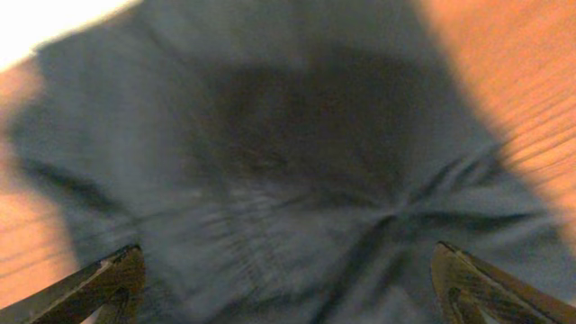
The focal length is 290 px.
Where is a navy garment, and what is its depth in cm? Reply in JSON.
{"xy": [250, 136], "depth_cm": 19.8}
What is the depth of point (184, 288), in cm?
18.7
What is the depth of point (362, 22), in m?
0.201
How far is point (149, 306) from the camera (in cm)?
18.8
